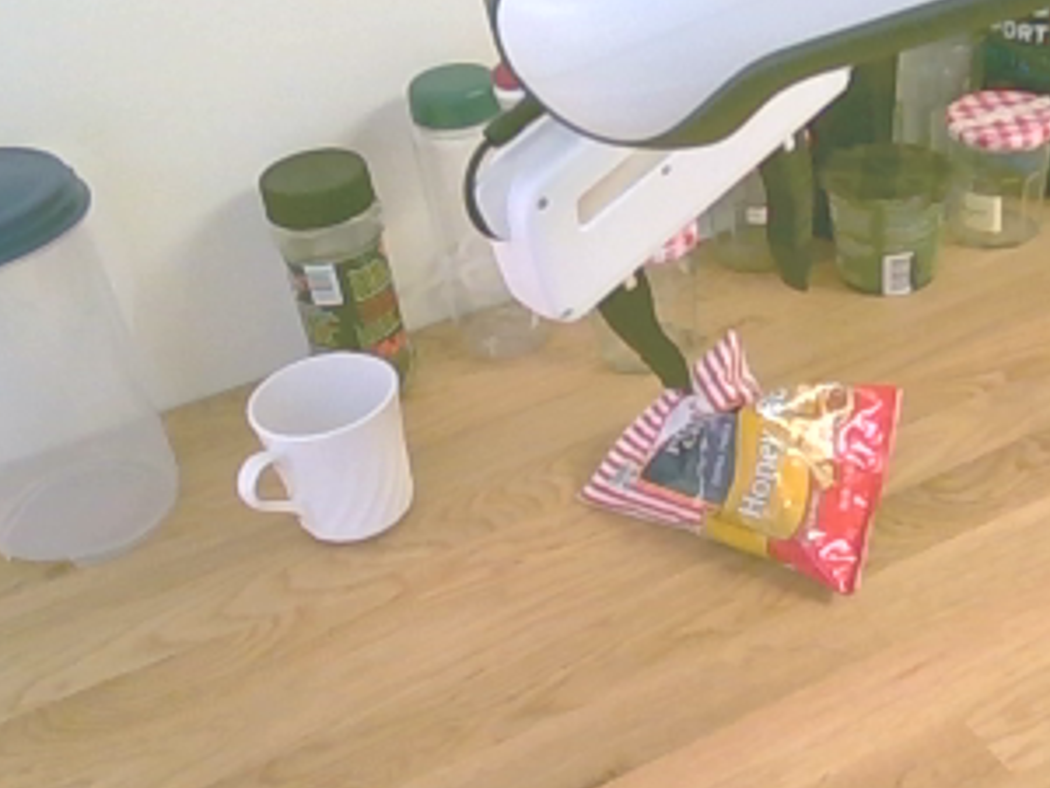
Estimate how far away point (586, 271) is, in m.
0.600
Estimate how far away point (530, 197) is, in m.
0.561
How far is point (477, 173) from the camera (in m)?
0.555
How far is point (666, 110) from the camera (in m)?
0.418
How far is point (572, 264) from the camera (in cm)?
59.2
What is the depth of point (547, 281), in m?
0.587
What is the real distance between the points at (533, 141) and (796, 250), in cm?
18.4
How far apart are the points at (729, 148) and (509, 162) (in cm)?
11.3
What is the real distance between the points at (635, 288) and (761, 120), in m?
0.096
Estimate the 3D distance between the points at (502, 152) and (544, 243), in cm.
4.1
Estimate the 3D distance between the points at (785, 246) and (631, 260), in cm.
12.0
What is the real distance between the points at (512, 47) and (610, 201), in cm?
17.0
